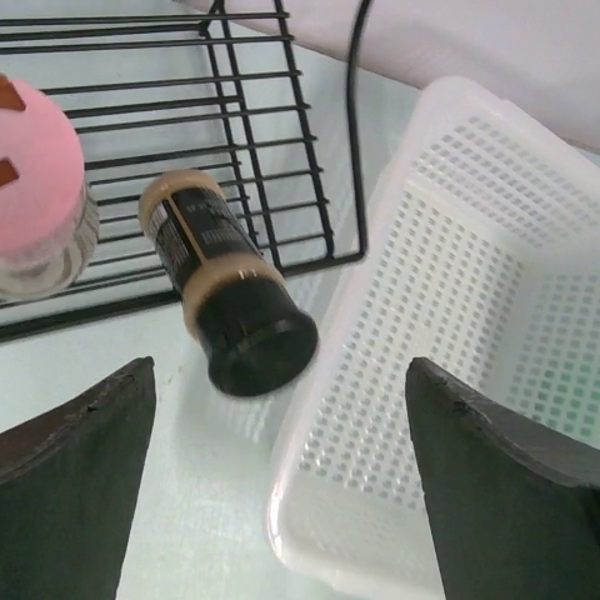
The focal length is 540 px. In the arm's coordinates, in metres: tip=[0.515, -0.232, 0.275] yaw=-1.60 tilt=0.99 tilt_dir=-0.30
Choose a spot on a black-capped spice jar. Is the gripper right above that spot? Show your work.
Black-capped spice jar: at (254, 331)
Where the gripper would land: (246, 364)
Gap right in the picture ≈ 0.001 m
Gap up in the picture ≈ 0.010 m
Picture right, in the arm's axes = (cos(yaw), sin(yaw)) = (cos(-1.60), sin(-1.60)) = (-0.029, -1.000)
Picture up, in the arm's axes = (-sin(yaw), cos(yaw)) = (1.000, -0.029)
Move = gap right × picture right + gap up × picture up = 0.001 × (-0.029, -1.000) + 0.010 × (1.000, -0.029) = (0.010, -0.001) m
Target = tip + move = (0.515, -0.232) + (0.010, -0.001) = (0.525, -0.233) m
Distance to move = √(0.010² + (-0.001)²) = 0.010 m
Lined up (within 0.02 m)? 0.010 < 0.02, so yes
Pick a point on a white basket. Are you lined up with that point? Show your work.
White basket: at (501, 284)
Where the gripper would land: (246, 364)
Gap right in the picture ≈ 0.331 m
Gap up in the picture ≈ 0.059 m
Picture right, in the arm's axes = (cos(yaw), sin(yaw)) = (cos(-1.60), sin(-1.60)) = (-0.029, -1.000)
Picture up, in the arm's axes = (-sin(yaw), cos(yaw)) = (1.000, -0.029)
Move = gap right × picture right + gap up × picture up = 0.331 × (-0.029, -1.000) + 0.059 × (1.000, -0.029) = (0.049, -0.333) m
Target = tip + move = (0.515, -0.232) + (0.049, -0.333) = (0.564, -0.565) m
Distance to move = √(0.049² + (-0.333)²) = 0.337 m
Lined up (within 0.02 m)? 0.337 ≥ 0.02, so no
